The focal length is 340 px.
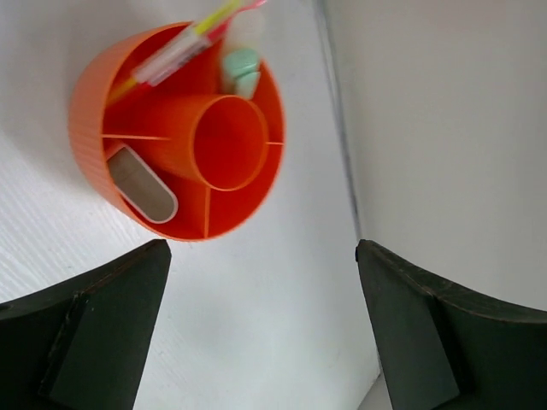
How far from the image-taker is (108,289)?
0.10 metres

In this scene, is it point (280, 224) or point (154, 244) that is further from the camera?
point (280, 224)

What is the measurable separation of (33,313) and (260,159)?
0.18 meters

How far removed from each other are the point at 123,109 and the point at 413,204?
43.4 cm

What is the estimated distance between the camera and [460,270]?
528 millimetres

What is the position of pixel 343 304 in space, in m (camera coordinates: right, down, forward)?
(0.127, 0.179, 0.632)

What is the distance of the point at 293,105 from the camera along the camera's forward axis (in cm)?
41.1

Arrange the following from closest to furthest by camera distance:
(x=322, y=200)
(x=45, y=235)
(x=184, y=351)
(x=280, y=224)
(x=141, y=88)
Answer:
(x=141, y=88) < (x=45, y=235) < (x=184, y=351) < (x=280, y=224) < (x=322, y=200)

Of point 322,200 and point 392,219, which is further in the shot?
point 392,219

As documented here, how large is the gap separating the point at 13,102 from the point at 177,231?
0.14 meters

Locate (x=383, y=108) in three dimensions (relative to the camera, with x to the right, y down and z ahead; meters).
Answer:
(0.148, -0.139, 0.459)

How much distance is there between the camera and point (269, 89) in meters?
0.26

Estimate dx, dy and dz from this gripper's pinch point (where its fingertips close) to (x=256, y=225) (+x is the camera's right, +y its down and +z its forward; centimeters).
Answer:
(-1.8, 0.3, 26.7)

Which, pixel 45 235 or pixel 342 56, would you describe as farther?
pixel 342 56

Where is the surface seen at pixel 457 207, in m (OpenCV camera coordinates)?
(0.255, -0.003, 0.466)

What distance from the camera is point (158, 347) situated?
0.36 metres

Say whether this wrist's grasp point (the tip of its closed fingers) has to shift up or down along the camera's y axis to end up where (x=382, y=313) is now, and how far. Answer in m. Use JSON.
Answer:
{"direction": "down", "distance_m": 0.020}

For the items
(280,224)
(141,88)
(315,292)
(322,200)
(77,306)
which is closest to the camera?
(77,306)

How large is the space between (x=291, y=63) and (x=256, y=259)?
243 millimetres

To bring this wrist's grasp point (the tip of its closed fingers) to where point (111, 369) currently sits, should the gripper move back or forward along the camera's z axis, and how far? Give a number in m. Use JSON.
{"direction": "back", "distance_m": 0.052}

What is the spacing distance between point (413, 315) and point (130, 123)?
0.22 metres

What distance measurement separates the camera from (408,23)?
0.37 meters

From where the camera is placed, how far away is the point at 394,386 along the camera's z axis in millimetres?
105

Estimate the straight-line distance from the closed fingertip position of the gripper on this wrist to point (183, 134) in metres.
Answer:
0.09

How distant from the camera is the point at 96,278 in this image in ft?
0.32

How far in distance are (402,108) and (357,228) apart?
23.6cm

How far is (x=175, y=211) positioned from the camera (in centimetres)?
25.1
